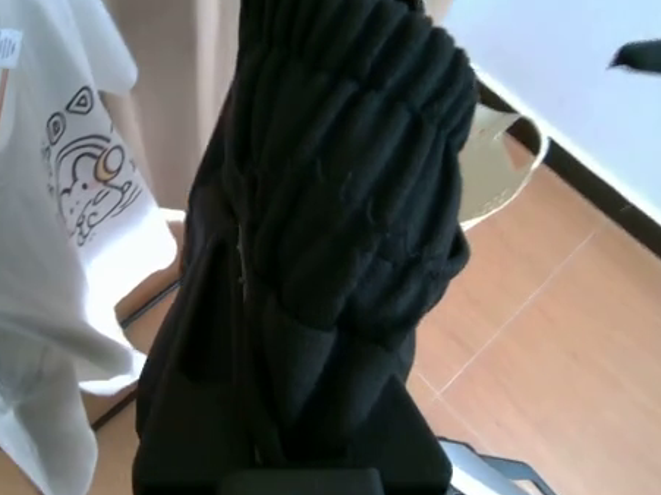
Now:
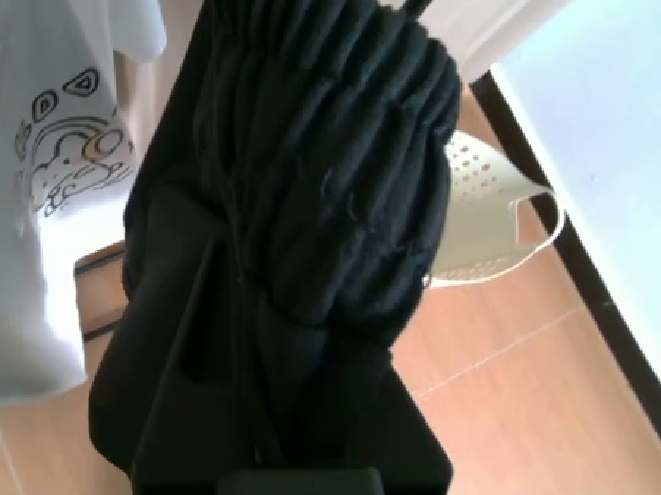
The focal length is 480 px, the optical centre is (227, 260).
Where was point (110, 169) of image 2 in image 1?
[122, 189]
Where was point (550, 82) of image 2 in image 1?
[491, 30]
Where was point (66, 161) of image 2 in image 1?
[84, 186]
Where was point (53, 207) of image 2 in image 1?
[83, 236]
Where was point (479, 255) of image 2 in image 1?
[484, 195]
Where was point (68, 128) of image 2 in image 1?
[78, 149]
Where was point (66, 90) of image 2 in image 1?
[69, 110]
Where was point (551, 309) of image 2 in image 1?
[577, 231]
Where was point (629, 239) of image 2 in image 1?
[622, 139]
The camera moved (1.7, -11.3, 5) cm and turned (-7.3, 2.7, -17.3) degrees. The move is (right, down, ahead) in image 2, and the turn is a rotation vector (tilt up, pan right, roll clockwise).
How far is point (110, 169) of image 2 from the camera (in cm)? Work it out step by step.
Match in image 1: (122, 189)
Lens distortion: small
With the camera's turn undone = (122, 189) rotated by (7.3, -2.7, 17.3) degrees = (131, 92)
Shift in y = 92 - 169 = -77 px
Pixels from centre = 92 - 260 = -168 px
Depth = (focal length * move down - pixels from centre * move ahead) / shift = (480 * (-11.3) - (-168) * 5) / (-77) = (-5424 - (-840)) / (-77) = -4584 / (-77) = 59.5 cm
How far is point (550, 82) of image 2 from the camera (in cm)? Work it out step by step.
Match in image 1: (491, 30)
Lens distortion: small
With the camera's turn undone = (491, 30) rotated by (7.3, -2.7, 17.3) degrees = (544, 50)
Shift in y = 50 - 82 = -32 px
Pixels from centre = 50 - 260 = -210 px
Depth = (focal length * move down - pixels from centre * move ahead) / shift = (480 * (-11.3) - (-210) * 5) / (-32) = (-5424 - (-1050)) / (-32) = -4374 / (-32) = 136.7 cm
